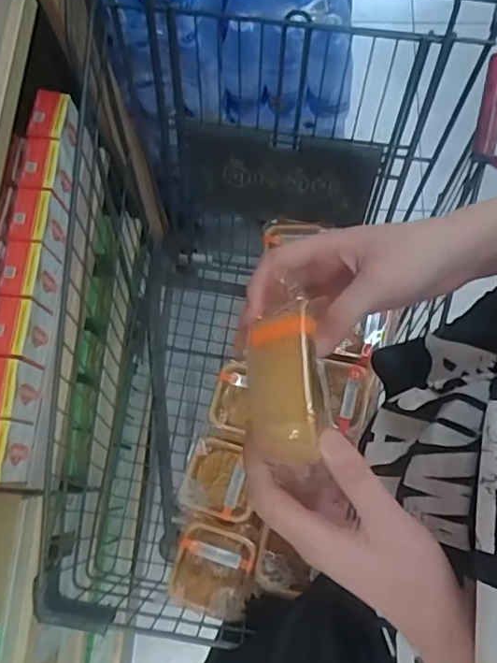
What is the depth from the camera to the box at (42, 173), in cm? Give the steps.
Edges: (26, 139), (67, 208)
Actual size parallel to the image plane ≈ 9.6 cm
Size in the image = √((67 − 26)² + (208 − 139)²) = 80 px
Focal length ≈ 560 px
Distance from the camera = focal length × actual size / size in the image = 560 × 9.6 / 80 = 67.2 cm
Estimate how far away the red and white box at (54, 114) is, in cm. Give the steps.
Edges: (58, 92), (49, 139)
Actual size parallel to the image plane ≈ 5.9 cm
Size in the image = √((58 − 49)² + (139 − 92)²) = 48 px
Distance from the camera = focal length × actual size / size in the image = 560 × 5.9 / 48 = 68.8 cm
